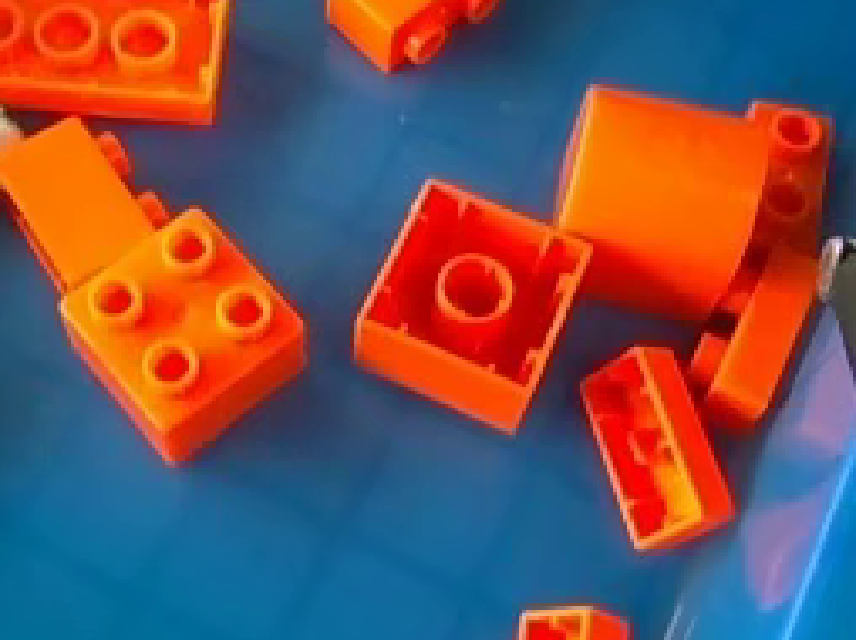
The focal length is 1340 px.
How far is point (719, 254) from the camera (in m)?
0.212
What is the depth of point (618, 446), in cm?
21.3
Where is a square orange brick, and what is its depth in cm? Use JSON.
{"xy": [183, 328], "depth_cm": 21.6}
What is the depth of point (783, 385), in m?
0.215
